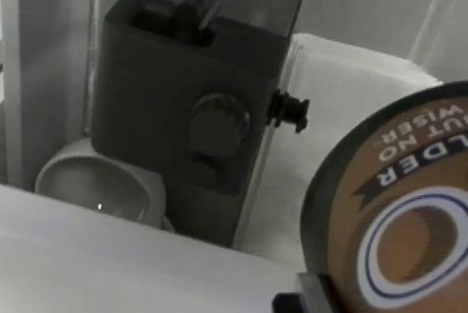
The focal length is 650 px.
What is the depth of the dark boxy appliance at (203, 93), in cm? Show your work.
Real size ~ 10.5 cm
Endpoints: (98, 62), (304, 124)
Size in pixels = sqrt((304 - 98)**2 + (124 - 62)**2) = 215 px
Distance from the camera = focal length * real size / size in pixels = 650 * 10.5 / 215 = 31.7 cm
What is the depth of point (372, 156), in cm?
15.9
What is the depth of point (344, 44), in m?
0.421
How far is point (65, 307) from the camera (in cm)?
34.0
